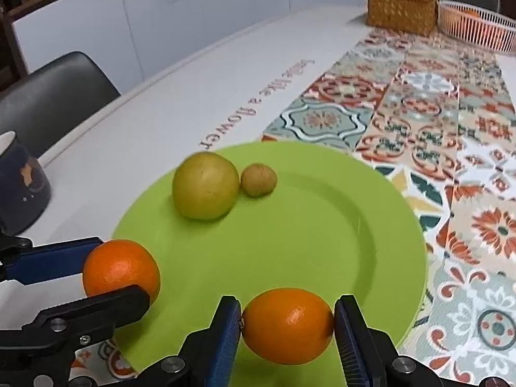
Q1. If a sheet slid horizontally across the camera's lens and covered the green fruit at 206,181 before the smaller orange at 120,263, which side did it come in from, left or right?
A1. right

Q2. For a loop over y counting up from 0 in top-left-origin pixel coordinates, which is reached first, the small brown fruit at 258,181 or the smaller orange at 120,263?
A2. the small brown fruit

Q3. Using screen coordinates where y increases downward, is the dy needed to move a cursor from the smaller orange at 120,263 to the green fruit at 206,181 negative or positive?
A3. negative

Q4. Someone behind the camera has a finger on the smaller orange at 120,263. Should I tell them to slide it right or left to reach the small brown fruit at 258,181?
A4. right

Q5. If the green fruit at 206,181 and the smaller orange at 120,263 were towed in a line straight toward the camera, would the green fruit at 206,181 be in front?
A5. no

